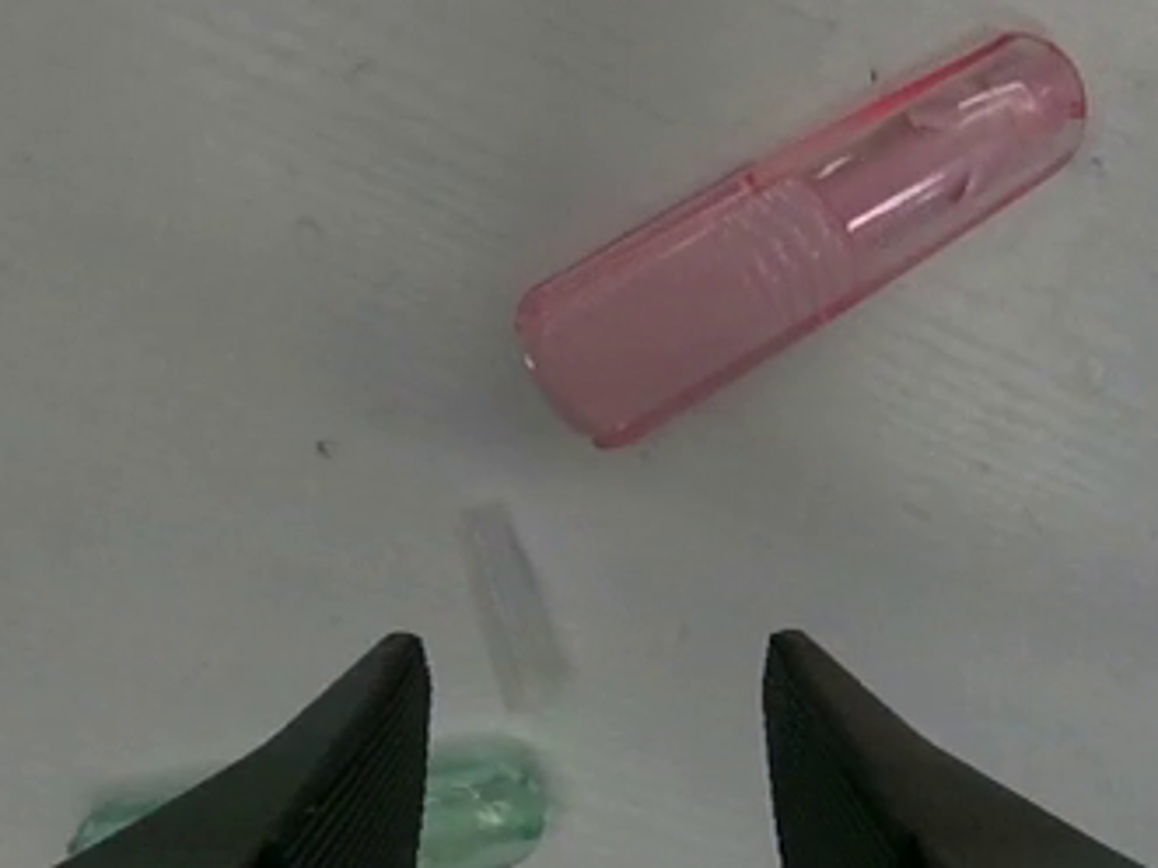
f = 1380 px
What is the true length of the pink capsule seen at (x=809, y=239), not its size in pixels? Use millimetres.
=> about 85 millimetres
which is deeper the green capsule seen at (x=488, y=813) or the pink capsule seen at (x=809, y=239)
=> the green capsule
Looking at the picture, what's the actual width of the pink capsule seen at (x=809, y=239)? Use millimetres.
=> about 24 millimetres
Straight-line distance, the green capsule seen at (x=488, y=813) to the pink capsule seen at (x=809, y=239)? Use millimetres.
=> about 111 millimetres
